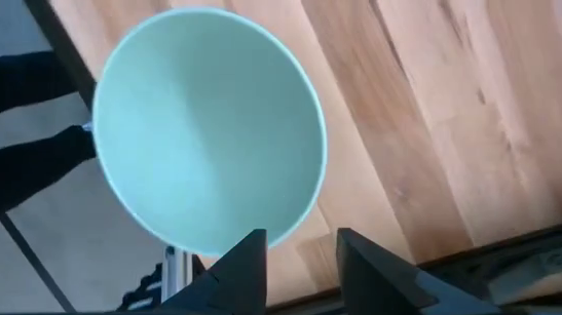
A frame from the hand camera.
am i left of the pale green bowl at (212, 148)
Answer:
no
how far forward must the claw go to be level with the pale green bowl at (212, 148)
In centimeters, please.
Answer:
approx. 17.1 centimeters
